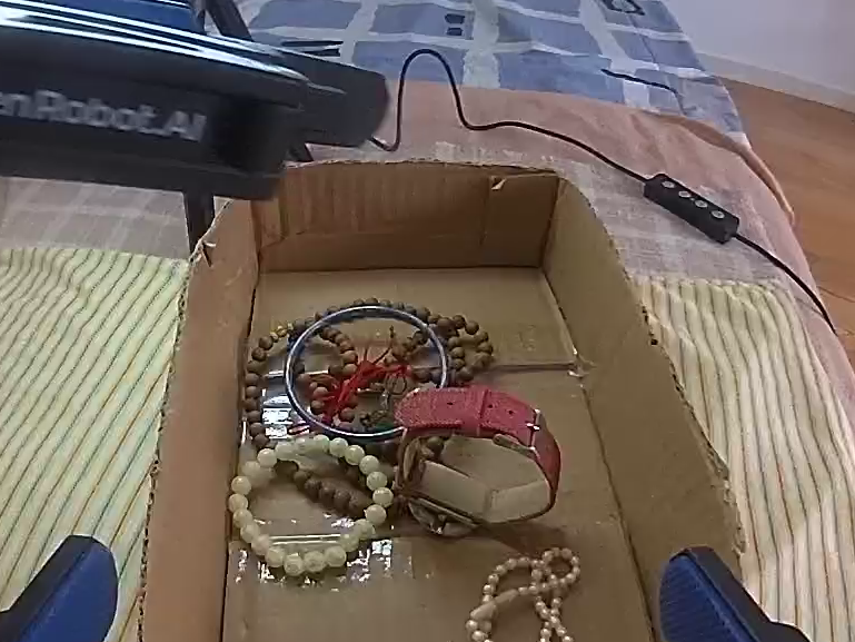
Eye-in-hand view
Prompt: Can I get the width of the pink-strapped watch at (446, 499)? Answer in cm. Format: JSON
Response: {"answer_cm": 5.8}

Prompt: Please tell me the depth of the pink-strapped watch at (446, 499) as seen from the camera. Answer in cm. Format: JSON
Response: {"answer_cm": 24.9}

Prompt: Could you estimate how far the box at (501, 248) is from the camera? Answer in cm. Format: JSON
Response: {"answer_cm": 35.9}

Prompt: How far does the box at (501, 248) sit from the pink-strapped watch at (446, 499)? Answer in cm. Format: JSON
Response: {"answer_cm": 16.0}

